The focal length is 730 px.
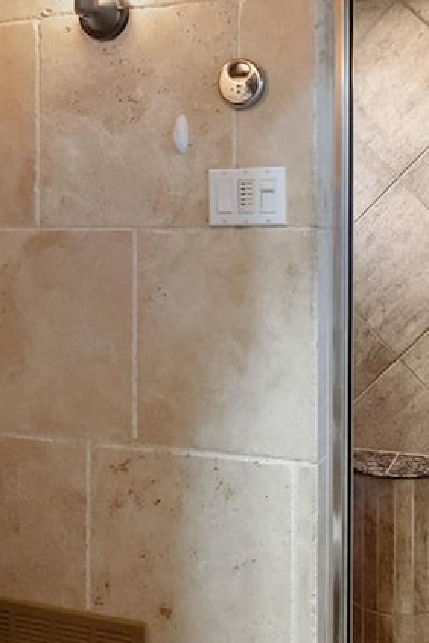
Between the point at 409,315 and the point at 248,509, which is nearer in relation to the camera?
the point at 248,509

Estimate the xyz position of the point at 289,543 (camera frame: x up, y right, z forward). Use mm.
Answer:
(-439, 153, 1458)

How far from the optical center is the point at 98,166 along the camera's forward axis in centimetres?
160

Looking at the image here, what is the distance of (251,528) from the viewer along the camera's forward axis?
1.49 metres

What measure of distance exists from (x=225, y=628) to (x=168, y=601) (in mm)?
139

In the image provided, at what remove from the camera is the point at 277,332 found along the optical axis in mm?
1441

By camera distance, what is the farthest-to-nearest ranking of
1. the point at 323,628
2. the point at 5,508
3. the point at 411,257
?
the point at 411,257 → the point at 5,508 → the point at 323,628

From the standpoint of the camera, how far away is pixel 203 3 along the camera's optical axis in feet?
4.81

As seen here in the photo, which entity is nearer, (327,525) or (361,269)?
(327,525)

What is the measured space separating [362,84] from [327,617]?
1896mm

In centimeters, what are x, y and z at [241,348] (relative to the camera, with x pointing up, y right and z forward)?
(-5, 6, 148)

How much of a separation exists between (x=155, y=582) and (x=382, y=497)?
1065 millimetres

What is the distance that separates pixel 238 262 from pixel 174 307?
173 mm

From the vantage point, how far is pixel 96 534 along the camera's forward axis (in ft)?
5.42

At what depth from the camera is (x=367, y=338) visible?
2674 millimetres

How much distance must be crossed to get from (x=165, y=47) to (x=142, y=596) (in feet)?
3.78

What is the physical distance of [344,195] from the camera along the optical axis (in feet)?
4.92

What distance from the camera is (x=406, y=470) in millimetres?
2436

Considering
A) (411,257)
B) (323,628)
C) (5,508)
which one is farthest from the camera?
(411,257)

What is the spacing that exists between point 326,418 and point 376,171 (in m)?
1.45

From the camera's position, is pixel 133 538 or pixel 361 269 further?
pixel 361 269

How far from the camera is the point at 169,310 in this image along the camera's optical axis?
1.55 m

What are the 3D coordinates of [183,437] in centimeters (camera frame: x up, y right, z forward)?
(-24, -6, 155)
